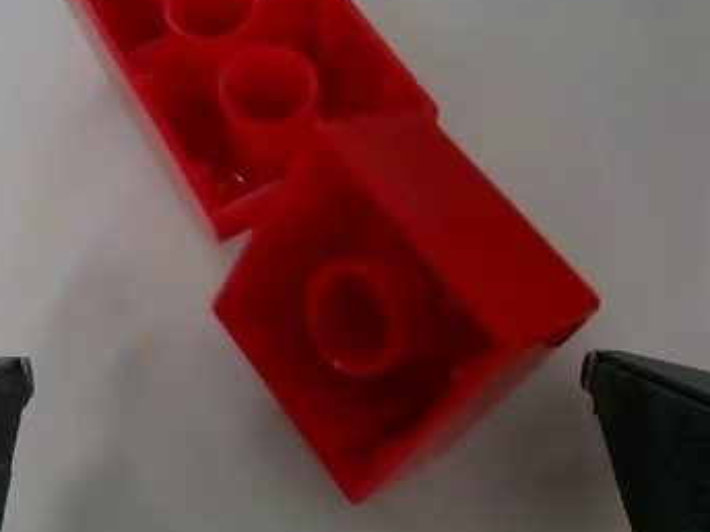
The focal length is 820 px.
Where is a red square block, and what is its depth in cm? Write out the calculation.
Pixel: (393, 295)
Edges: (269, 384), (494, 187)
Apparent span = √((494 - 269)² + (384 - 187)²) = 299 px
True span ≈ 3.6 cm
Depth = focal length × true span / apparent span = 820 × 3.6 / 299 = 9.9 cm
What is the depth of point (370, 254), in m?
0.09
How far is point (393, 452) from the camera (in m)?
0.10
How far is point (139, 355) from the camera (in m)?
0.12
